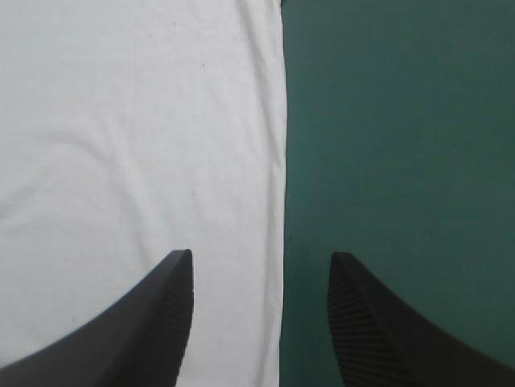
The side offset from the fingertips to the T-shirt seen at (138, 137) works out to 113 millimeters to the left.
To be level with the T-shirt seen at (138, 137), the gripper must still advance 257 millimeters.
